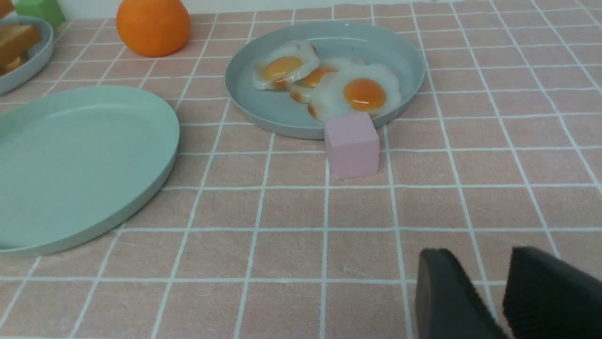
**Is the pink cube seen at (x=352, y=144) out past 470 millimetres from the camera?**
no

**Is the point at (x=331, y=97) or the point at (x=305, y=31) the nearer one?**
point at (x=331, y=97)

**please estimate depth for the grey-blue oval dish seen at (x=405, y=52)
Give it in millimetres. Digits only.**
425

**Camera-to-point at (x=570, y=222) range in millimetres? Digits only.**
278

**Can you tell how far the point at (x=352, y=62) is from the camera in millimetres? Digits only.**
426

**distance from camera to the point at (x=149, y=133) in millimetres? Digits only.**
375

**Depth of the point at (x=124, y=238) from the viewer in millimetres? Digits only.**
295

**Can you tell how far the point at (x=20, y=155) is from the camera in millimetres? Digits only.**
363

